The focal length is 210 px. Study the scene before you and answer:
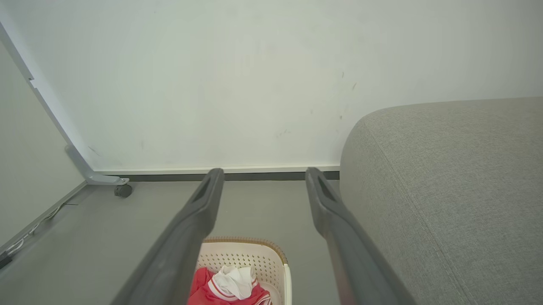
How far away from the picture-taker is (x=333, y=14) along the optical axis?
1.613 feet

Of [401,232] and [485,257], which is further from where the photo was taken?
[401,232]

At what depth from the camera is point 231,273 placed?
458 millimetres

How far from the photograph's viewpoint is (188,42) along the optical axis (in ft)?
1.852

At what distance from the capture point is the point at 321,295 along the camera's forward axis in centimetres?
46.3

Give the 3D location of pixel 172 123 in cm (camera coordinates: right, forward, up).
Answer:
(-36.0, 72.0, 15.8)

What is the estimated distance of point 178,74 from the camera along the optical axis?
0.621 meters

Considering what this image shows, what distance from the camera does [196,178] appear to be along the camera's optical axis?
2.796 feet

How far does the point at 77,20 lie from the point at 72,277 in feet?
2.558

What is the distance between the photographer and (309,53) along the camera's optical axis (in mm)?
549

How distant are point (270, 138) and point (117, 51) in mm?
557

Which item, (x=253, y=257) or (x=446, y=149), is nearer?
(x=446, y=149)

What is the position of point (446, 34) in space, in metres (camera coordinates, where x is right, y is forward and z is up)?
(0.452, 0.484, 0.344)

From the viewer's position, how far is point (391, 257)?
0.259m

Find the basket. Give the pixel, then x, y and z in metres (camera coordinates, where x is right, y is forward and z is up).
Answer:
(244, 254), at (-0.064, 0.462, -0.203)

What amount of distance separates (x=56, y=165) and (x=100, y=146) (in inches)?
6.56

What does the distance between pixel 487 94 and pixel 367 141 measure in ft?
1.628

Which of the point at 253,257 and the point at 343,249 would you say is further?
the point at 253,257
